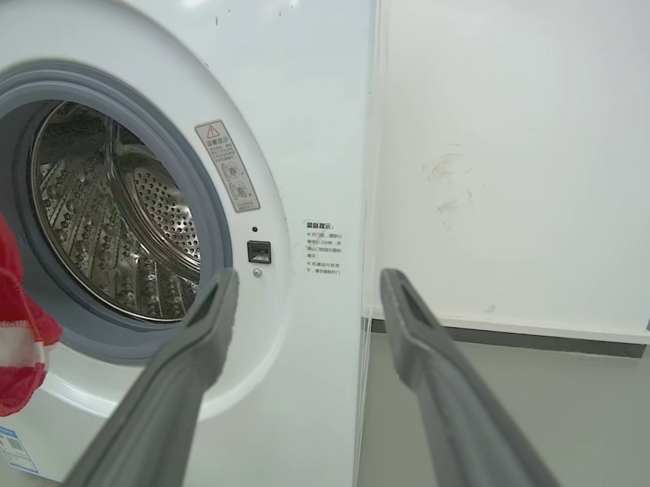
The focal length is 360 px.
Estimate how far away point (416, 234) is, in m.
0.90
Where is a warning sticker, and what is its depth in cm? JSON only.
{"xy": [212, 132], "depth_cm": 30.8}
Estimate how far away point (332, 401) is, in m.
0.37
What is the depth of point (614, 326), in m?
0.86
